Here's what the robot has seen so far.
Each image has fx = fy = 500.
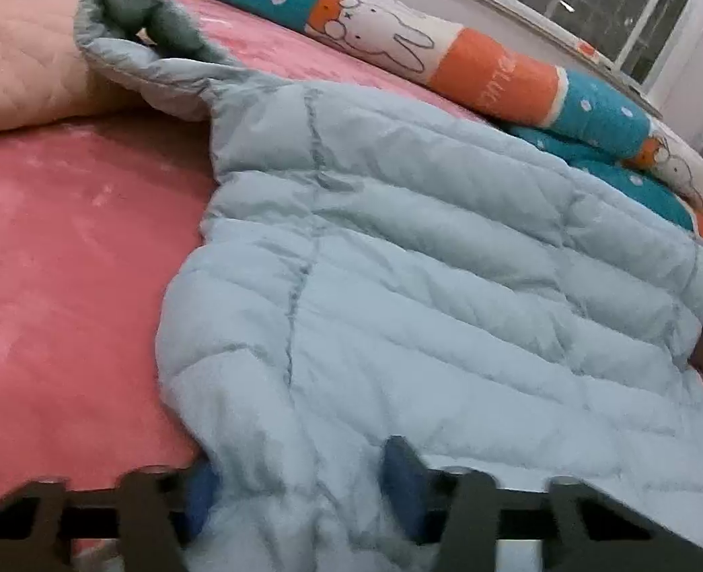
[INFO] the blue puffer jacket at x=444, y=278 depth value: 21.7 centimetres
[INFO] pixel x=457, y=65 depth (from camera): 88.3 centimetres
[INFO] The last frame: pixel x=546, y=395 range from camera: 19.2 centimetres
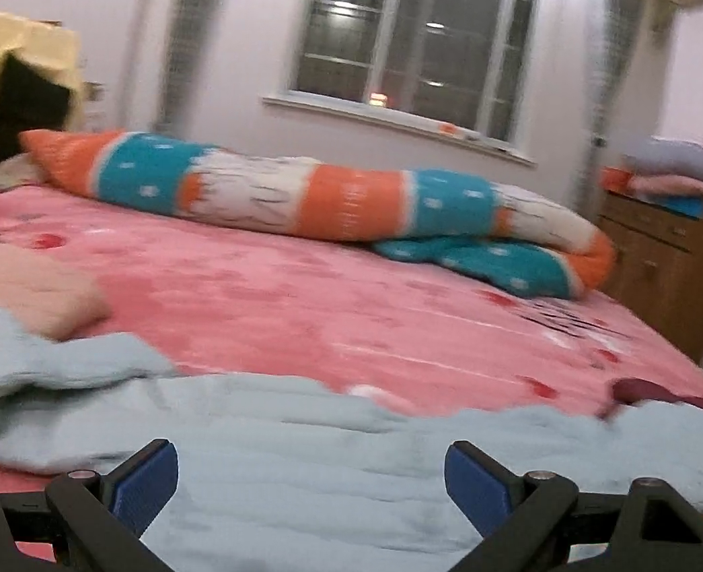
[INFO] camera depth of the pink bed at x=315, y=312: 67.8 centimetres
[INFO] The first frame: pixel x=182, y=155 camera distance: 30.3 centimetres
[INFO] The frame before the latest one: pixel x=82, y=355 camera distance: 16.6 centimetres
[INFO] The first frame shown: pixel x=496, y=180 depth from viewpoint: 23.4 centimetres
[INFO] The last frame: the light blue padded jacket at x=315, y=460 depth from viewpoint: 30.3 centimetres
